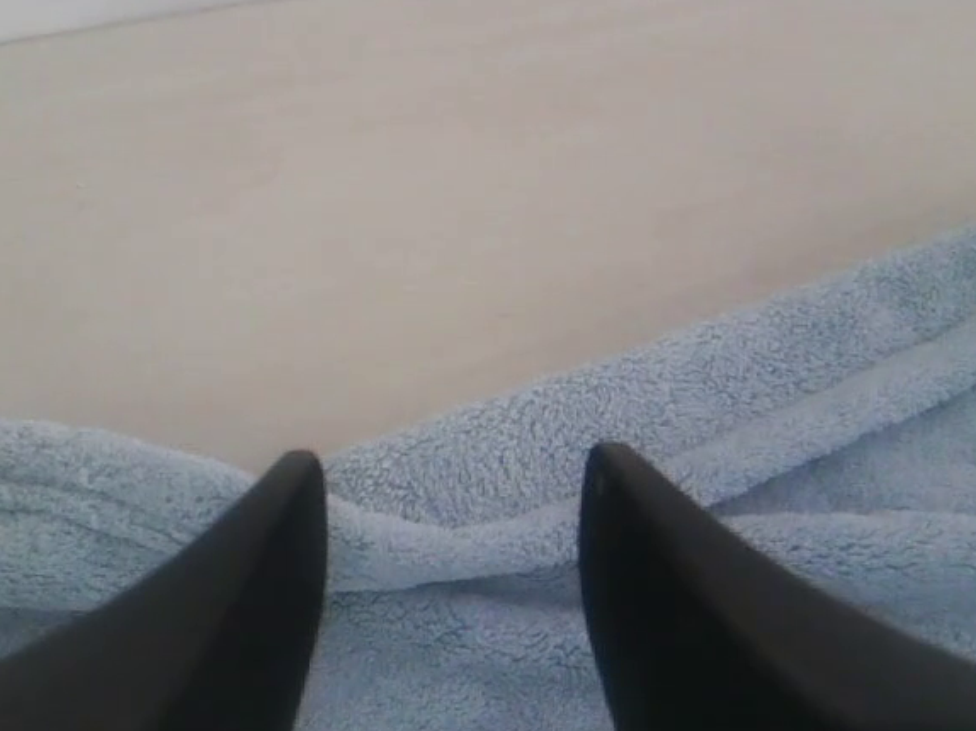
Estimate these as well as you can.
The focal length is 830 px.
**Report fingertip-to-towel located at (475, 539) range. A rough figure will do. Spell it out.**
one hundred millimetres

